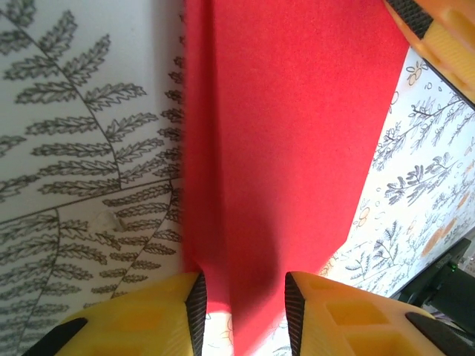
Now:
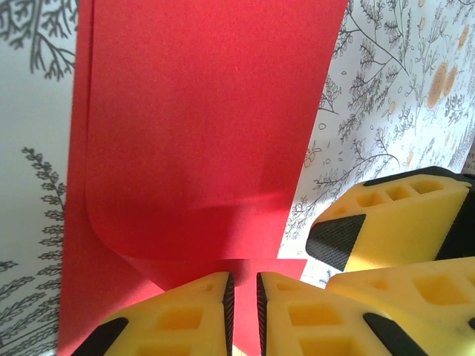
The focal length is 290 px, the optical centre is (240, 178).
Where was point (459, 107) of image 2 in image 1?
out of view
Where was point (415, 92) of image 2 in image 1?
out of view
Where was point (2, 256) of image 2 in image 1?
[135, 77]
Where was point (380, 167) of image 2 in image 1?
[469, 116]
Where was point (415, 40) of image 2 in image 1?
out of view
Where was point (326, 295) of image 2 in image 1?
on the gripper
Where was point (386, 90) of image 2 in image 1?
out of view
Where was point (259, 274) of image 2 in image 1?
on the gripper
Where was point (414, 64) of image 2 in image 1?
out of view
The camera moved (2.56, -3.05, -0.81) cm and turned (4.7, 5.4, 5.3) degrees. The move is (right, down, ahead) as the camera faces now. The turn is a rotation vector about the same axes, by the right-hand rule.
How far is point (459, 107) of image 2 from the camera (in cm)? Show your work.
Same point in image 1: out of view, so can't triangulate
Depth by eye ≈ 34.3 cm
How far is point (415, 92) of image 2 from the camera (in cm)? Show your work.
Same point in image 1: out of view, so can't triangulate
Depth by eye ≈ 21.8 cm
